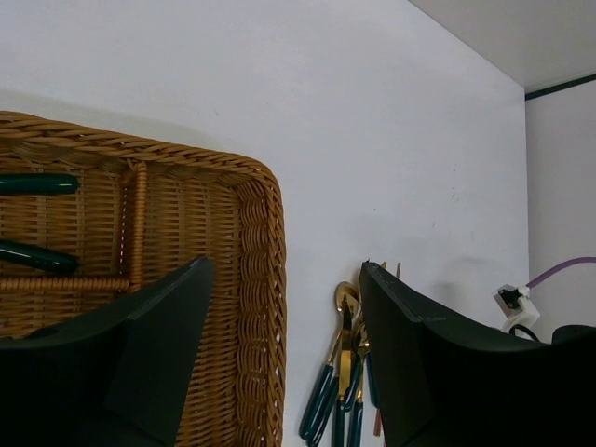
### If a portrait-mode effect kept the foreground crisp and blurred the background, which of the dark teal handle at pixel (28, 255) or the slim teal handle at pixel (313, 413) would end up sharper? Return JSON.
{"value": "the dark teal handle"}

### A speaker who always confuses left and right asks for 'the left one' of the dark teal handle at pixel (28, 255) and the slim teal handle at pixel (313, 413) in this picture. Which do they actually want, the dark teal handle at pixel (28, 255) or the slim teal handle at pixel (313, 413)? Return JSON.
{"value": "the slim teal handle"}

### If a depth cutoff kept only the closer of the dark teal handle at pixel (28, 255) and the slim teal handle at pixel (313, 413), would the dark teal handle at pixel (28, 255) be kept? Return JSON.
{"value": "yes"}

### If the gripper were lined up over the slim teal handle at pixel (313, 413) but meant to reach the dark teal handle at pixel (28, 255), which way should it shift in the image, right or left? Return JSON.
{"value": "left"}

